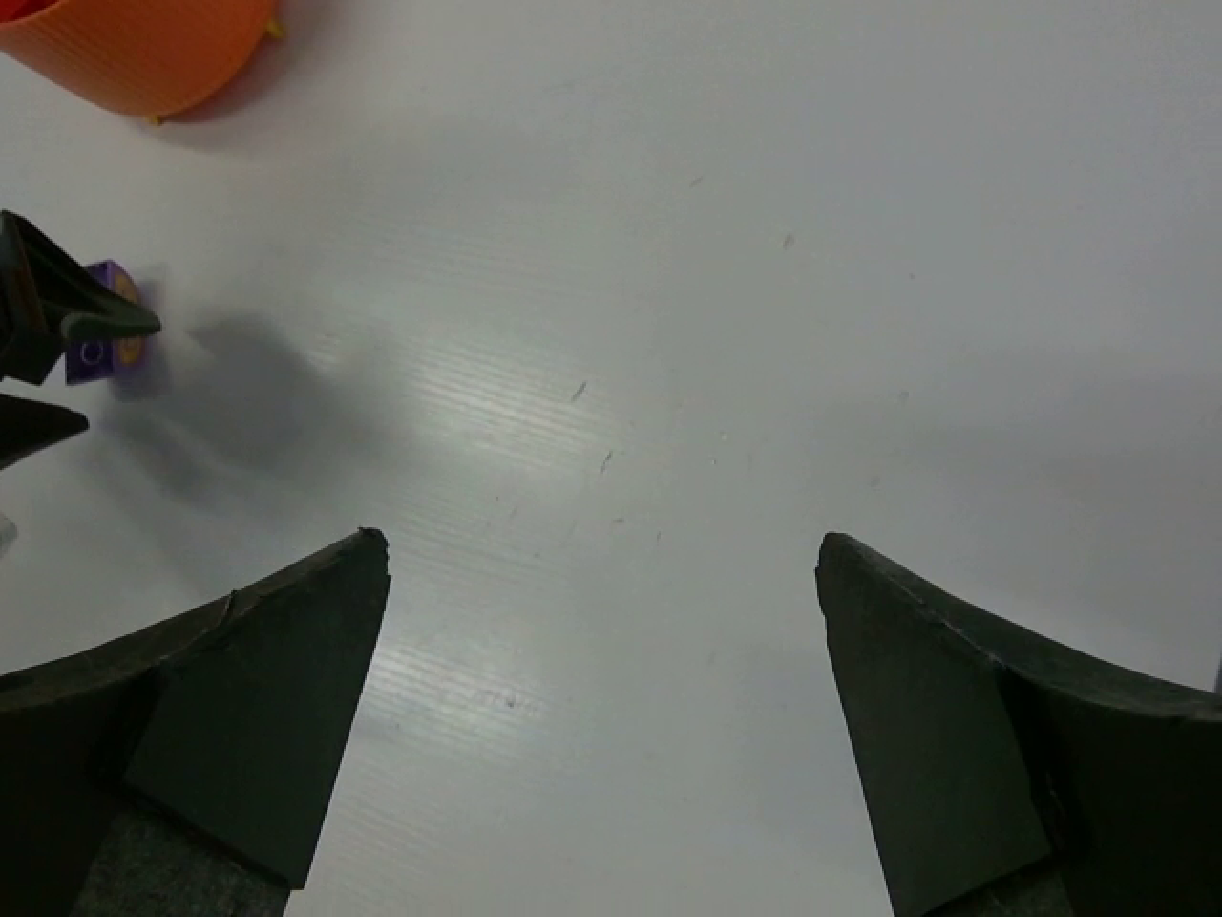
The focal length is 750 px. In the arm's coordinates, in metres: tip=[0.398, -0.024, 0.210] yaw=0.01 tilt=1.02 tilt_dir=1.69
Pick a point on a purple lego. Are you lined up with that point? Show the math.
Purple lego: at (90, 356)
Spot straight below the gripper: (700, 553)
Error right in the picture ≈ -0.310 m
Error up in the picture ≈ 0.100 m
Picture right, in the arm's axes = (cos(yaw), sin(yaw)) = (cos(0.01), sin(0.01)) = (1.000, 0.010)
Picture up, in the arm's axes = (-sin(yaw), cos(yaw)) = (-0.010, 1.000)
Move = error right × picture right + error up × picture up = -0.310 × (1.000, 0.010) + 0.100 × (-0.010, 1.000) = (-0.311, 0.097) m
Goal = tip + move = (0.398, -0.024) + (-0.311, 0.097) = (0.087, 0.073) m
Distance to move = √((-0.311)² + 0.097²) = 0.326 m
Lined up (within 0.02 m)? 0.326 ≥ 0.02, so no
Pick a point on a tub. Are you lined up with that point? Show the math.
Tub: at (134, 48)
Spot straight below the gripper: (700, 553)
Error right in the picture ≈ -0.258 m
Error up in the picture ≈ 0.237 m
Picture right, in the arm's axes = (cos(yaw), sin(yaw)) = (cos(0.01), sin(0.01)) = (1.000, 0.010)
Picture up, in the arm's axes = (-sin(yaw), cos(yaw)) = (-0.010, 1.000)
Move = error right × picture right + error up × picture up = -0.258 × (1.000, 0.010) + 0.237 × (-0.010, 1.000) = (-0.260, 0.234) m
Goal = tip + move = (0.398, -0.024) + (-0.260, 0.234) = (0.138, 0.210) m
Distance to move = √((-0.260)² + 0.234²) = 0.350 m
Lined up (within 0.02 m)? 0.350 ≥ 0.02, so no
